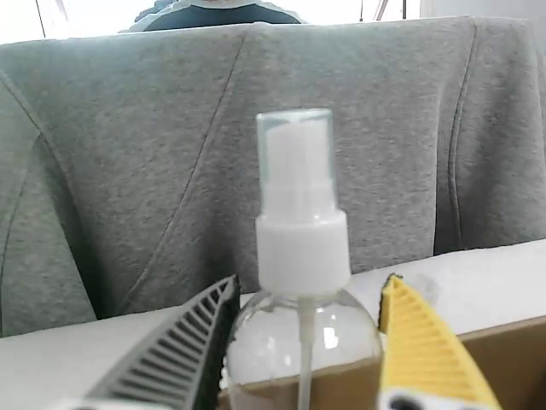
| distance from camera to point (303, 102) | 29 cm |
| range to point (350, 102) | 30 cm |
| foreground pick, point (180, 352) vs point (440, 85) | Point (180, 352) |
